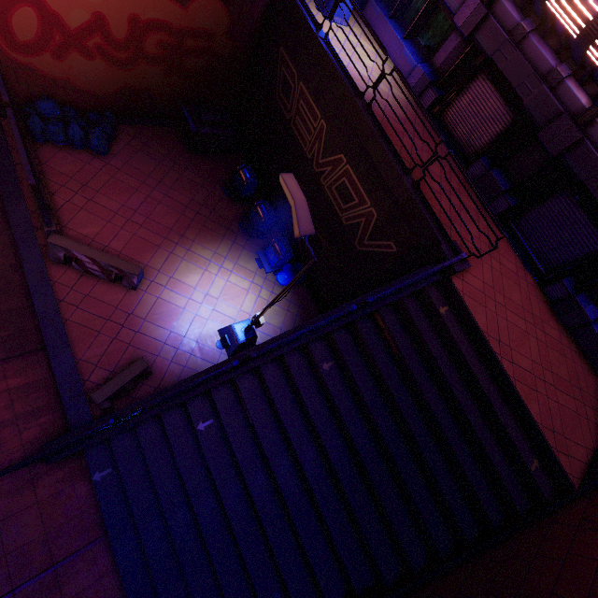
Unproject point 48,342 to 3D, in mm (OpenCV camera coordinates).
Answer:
(-6876, 1191, 8195)

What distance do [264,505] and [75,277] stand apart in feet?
28.0

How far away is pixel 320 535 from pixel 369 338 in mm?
4956

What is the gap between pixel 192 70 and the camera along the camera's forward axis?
1177cm

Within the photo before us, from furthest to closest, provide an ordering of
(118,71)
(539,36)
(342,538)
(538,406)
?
1. (118,71)
2. (539,36)
3. (538,406)
4. (342,538)

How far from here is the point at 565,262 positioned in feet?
32.9

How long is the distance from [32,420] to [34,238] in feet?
17.2

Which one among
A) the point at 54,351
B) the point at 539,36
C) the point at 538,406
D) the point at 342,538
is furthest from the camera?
the point at 539,36

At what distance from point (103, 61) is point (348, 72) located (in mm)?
8366

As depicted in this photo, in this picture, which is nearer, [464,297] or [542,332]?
[464,297]

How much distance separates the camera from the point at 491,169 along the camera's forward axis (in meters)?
10.5

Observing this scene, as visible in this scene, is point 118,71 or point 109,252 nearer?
point 109,252

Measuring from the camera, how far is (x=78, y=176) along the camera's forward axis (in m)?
10.4

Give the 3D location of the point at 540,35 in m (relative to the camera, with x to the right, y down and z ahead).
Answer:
(7.28, -7.96, 9.02)

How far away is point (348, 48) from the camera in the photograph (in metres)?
10.9

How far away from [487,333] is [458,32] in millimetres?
10704

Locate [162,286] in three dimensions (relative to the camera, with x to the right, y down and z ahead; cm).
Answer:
(-469, -43, 1023)

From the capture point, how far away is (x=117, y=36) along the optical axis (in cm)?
978

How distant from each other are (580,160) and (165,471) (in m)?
14.4

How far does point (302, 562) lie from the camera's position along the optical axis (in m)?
7.23

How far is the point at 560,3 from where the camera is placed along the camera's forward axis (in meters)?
7.91

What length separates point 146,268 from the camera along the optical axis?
403 inches

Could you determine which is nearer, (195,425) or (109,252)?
(195,425)
